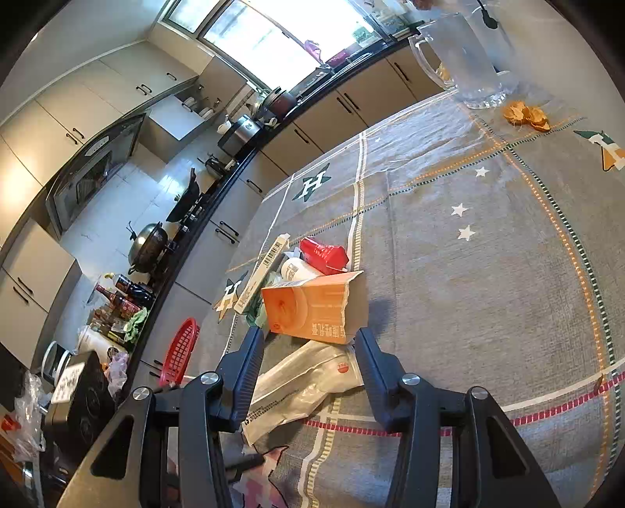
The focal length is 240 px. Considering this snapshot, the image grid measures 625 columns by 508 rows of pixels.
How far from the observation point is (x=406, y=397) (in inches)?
2.72

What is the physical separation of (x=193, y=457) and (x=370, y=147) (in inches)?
17.89

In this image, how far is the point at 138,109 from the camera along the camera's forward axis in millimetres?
1064

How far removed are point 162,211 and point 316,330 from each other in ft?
5.723

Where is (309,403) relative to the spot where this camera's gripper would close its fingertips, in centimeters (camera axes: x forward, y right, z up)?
(4.3, 0.0, -7.2)

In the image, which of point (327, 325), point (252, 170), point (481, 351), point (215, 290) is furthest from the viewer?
point (252, 170)

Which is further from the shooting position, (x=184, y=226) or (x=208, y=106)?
(x=208, y=106)

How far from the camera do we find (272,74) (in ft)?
5.066

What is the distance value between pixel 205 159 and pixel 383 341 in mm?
2202

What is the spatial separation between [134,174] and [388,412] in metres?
1.988

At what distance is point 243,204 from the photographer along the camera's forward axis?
4.513 feet

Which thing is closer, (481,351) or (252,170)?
(481,351)

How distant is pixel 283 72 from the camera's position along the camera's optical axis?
1.519 m

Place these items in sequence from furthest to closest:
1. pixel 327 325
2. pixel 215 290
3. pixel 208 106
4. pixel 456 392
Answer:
pixel 208 106 → pixel 215 290 → pixel 327 325 → pixel 456 392

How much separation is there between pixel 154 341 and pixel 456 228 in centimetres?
106.4

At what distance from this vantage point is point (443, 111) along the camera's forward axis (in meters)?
0.282

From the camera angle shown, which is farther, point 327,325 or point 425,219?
point 425,219

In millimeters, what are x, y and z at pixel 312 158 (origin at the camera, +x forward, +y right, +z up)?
(1568, 31, 785)

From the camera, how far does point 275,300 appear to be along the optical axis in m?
0.225

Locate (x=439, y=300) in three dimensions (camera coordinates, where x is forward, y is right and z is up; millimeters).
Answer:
(158, 98, -23)

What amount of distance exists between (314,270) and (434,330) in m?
0.129

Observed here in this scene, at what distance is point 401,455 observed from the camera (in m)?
0.048

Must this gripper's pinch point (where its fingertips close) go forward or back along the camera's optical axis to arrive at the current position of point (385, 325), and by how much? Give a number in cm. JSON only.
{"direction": "forward", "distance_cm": 5.2}

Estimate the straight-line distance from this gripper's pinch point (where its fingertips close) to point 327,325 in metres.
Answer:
0.054

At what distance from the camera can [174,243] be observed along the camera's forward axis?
48.77 inches

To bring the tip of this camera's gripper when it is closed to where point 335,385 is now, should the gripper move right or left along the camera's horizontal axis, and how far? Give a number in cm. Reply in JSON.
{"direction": "right", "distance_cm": 1.9}

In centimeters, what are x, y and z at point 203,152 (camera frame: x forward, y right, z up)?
(184.5, -95.7, 107.2)
